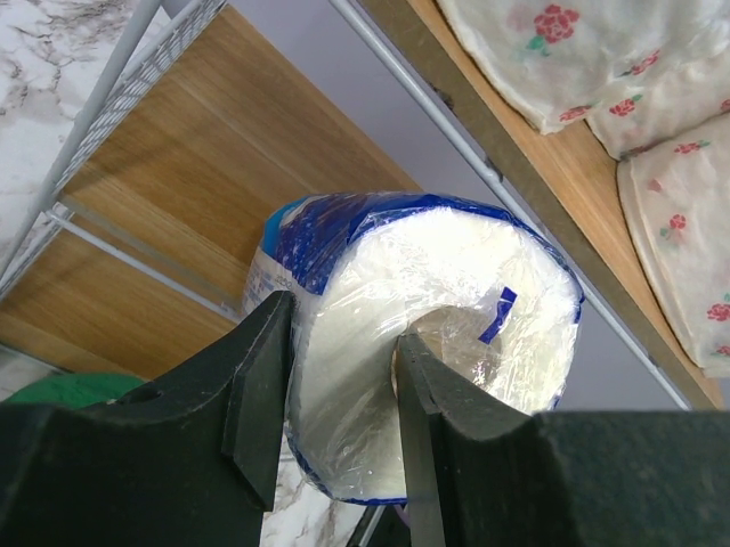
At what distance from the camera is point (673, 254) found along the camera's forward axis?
0.597ft

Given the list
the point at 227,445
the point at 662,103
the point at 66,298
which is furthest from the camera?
the point at 66,298

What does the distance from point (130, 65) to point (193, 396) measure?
139 millimetres

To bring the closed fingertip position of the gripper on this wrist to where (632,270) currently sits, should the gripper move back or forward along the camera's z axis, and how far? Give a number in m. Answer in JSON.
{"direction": "forward", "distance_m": 0.027}

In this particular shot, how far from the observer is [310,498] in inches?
20.12

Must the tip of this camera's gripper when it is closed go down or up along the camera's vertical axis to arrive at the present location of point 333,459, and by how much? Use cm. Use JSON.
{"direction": "down", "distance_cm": 3.4}

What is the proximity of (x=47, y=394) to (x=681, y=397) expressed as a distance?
13.70 inches

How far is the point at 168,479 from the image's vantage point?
0.047 meters

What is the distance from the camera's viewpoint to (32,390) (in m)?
0.268

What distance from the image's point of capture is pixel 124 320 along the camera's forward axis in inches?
16.35

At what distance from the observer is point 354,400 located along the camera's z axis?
12.7 centimetres

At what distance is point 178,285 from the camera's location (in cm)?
22.4

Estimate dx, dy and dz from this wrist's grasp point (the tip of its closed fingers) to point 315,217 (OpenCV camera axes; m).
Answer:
(-0.012, -0.040, 0.003)

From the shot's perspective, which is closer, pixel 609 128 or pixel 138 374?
pixel 609 128

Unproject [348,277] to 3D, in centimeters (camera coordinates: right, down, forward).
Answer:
(-0.5, 0.0, 12.0)

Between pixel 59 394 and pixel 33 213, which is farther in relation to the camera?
pixel 59 394

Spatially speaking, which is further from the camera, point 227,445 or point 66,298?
point 66,298

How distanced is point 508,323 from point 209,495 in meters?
0.110

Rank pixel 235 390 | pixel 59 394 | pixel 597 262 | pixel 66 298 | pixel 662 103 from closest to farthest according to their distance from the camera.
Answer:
pixel 235 390 → pixel 597 262 → pixel 662 103 → pixel 59 394 → pixel 66 298

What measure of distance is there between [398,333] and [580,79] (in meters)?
0.085

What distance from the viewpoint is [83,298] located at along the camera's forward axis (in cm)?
39.7

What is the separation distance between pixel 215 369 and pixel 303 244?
67 mm

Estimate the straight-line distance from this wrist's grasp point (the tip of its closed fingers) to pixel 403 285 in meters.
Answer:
0.032

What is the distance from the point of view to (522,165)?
0.127 metres

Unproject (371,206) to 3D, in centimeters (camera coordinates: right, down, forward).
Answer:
(0.1, -2.1, 12.8)

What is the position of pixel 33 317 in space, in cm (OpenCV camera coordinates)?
(-27.9, 3.2, 36.9)

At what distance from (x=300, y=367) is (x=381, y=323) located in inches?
1.00
